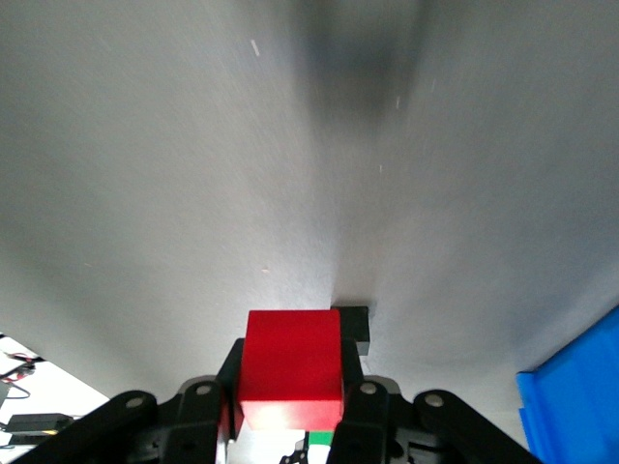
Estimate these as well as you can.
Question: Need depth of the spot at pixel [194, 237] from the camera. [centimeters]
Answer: 26 centimeters

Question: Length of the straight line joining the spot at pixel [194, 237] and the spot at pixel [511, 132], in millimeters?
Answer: 201 millimeters

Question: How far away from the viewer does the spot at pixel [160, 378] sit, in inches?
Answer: 20 inches

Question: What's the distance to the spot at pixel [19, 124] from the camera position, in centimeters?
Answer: 18 centimeters

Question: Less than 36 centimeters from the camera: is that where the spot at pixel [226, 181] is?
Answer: Yes

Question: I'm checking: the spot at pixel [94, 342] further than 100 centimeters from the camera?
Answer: No

